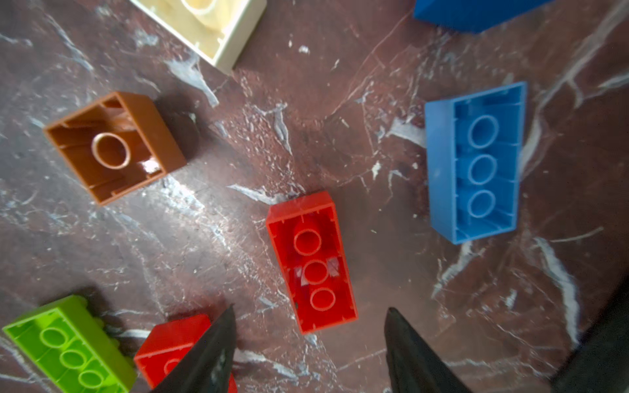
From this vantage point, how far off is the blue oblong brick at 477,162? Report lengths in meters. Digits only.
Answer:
0.105
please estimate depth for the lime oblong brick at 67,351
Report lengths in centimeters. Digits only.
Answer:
12.4
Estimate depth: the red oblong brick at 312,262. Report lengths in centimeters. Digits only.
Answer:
10.8
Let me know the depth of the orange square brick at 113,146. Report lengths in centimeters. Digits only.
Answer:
9.1
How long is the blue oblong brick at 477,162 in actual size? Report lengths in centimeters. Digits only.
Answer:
6.4
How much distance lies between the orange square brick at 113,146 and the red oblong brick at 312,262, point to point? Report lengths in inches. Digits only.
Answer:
3.8
